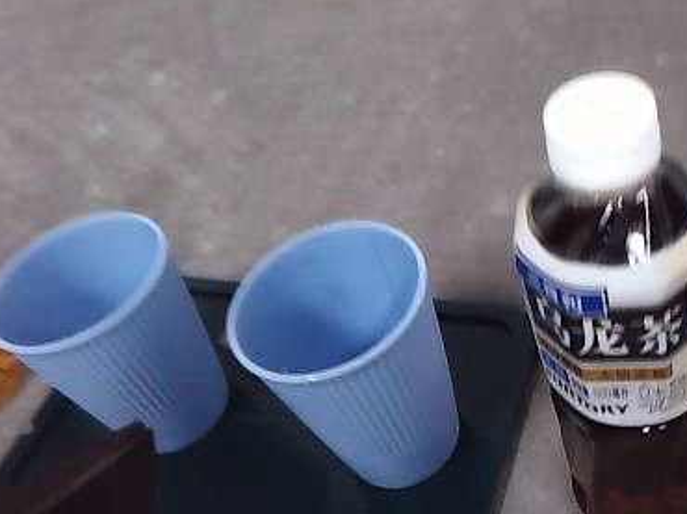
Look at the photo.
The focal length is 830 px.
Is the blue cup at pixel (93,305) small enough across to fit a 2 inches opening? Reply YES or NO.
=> NO
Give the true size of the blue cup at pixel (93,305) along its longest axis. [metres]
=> approx. 0.119 metres
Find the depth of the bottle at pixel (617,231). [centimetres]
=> approx. 23.6 centimetres
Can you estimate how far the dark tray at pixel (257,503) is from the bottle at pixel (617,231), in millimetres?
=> approx. 247 millimetres
